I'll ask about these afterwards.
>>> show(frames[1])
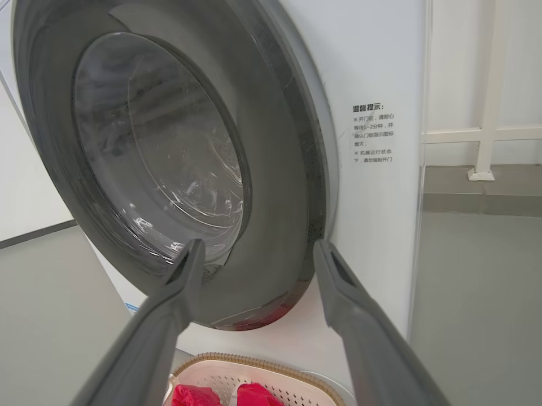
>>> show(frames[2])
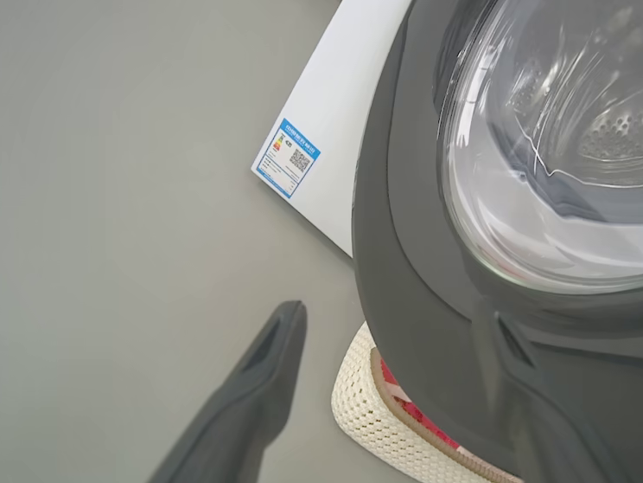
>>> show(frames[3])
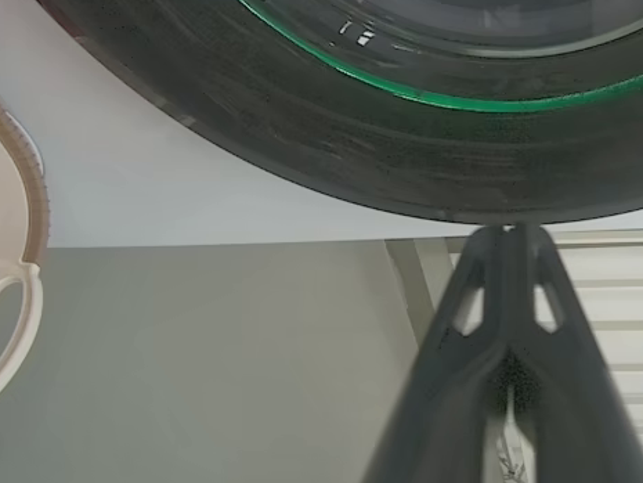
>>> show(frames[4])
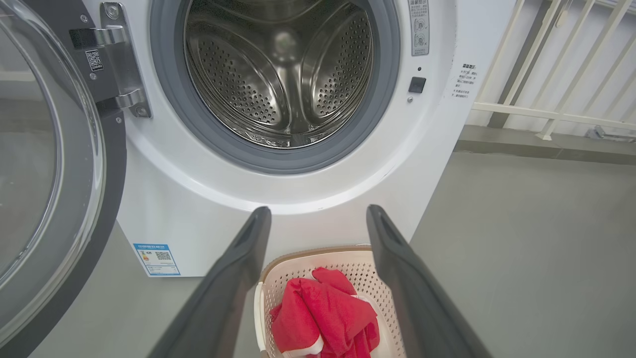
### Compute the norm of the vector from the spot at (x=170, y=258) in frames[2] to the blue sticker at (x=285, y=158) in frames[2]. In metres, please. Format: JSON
{"answer_m": 0.216}

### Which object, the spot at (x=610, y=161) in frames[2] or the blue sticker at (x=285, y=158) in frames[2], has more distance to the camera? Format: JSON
{"answer": "blue sticker at (x=285, y=158) in frames[2]"}

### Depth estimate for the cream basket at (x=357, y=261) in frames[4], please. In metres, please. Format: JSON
{"answer_m": 0.523}

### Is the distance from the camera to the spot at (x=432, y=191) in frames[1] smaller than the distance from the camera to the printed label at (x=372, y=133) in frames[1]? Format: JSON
{"answer": false}

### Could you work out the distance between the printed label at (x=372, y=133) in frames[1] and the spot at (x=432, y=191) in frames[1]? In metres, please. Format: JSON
{"answer_m": 0.865}

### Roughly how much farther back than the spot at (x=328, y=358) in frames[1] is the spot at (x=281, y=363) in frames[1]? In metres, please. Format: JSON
{"answer_m": 0.060}

